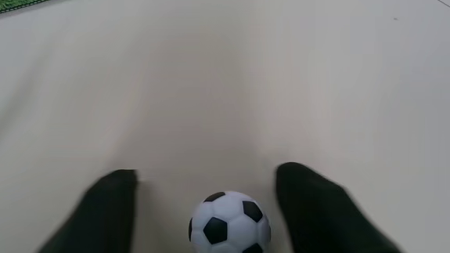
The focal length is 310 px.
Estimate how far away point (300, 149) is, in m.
0.113
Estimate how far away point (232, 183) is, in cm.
10.3
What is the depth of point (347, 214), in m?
0.068
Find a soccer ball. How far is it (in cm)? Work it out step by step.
Position in the image: (229, 231)
Edges: (196, 250), (265, 214)
Apparent span = √((265 − 196)² + (250 − 214)²) = 78 px
Actual span ≈ 2.2 cm
Distance = focal length × actual span / apparent span = 310 × 2.2 / 78 = 8.7 cm
